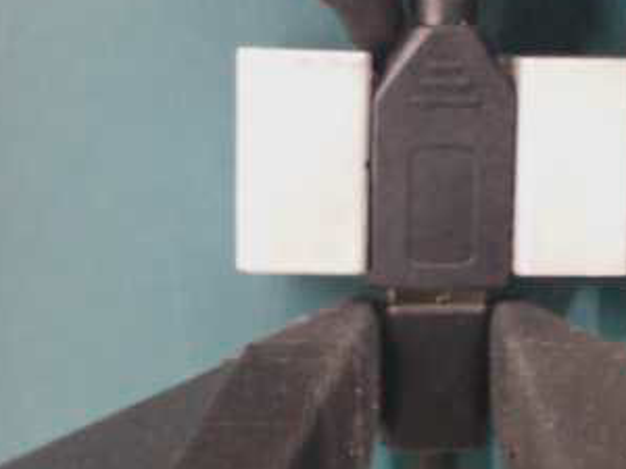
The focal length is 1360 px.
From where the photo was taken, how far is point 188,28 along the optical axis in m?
0.168

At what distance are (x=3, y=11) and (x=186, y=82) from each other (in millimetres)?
23

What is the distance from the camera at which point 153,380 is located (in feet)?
0.543

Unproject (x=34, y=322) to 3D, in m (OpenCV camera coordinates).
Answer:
(-0.033, 0.011, 0.166)

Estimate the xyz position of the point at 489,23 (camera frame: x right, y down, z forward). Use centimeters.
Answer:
(2.2, -2.6, 16.8)

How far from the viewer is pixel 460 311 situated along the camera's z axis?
0.162 meters

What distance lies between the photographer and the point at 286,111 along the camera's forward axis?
162mm

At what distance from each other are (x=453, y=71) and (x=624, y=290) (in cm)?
3.5

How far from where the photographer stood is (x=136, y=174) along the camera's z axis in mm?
167

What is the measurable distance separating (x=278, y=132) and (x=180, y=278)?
0.021 metres

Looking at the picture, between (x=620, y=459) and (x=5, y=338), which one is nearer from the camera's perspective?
(x=620, y=459)

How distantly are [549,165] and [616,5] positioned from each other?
24 mm

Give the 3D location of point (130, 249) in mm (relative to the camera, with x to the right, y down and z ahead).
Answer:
(-22, 2, 167)

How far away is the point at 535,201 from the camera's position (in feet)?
0.525

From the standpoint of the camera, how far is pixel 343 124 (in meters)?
0.161

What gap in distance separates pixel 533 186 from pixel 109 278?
0.052m

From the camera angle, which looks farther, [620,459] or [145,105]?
[145,105]

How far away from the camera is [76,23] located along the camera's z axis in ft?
0.552

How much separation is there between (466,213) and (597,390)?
5.2cm

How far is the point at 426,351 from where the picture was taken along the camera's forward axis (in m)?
0.162

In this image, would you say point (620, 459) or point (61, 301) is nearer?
point (620, 459)
